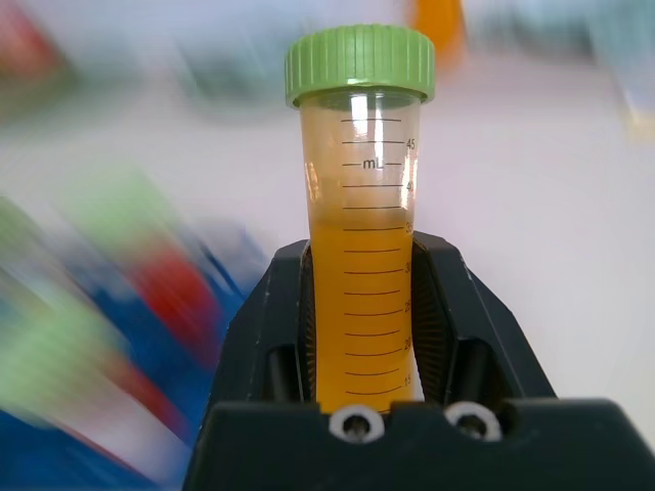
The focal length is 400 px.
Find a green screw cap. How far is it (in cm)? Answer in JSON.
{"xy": [374, 55], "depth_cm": 7.5}
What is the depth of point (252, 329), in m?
0.068
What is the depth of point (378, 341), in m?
0.090
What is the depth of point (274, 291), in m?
0.075
